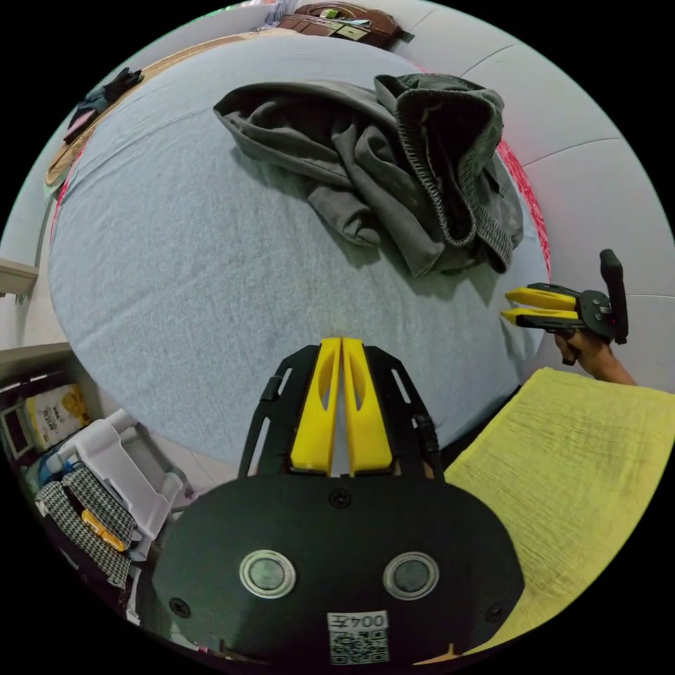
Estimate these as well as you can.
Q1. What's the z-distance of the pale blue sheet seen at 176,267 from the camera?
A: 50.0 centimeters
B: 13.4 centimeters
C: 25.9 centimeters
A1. B

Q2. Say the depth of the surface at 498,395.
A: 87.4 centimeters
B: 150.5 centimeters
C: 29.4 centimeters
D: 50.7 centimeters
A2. C

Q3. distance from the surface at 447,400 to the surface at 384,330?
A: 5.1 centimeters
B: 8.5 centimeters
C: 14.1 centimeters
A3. C

